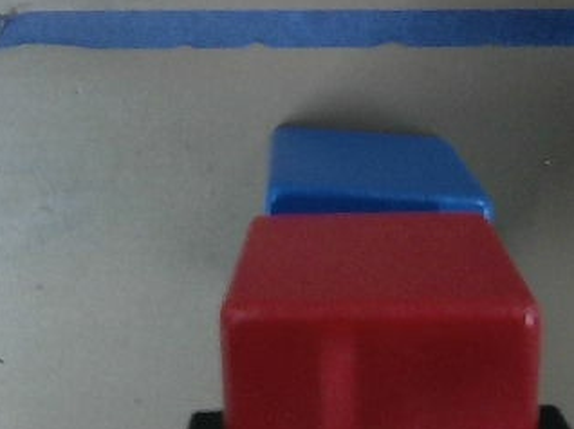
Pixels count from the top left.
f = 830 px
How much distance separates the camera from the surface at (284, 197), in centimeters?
17.9 centimeters
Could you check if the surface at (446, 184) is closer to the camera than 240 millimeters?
Yes
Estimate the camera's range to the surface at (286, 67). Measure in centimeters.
21.9 centimeters
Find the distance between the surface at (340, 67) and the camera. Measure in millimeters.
218 millimeters
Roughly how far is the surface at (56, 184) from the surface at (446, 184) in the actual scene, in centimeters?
10.8 centimeters
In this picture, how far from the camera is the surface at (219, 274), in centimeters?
24.0 centimeters
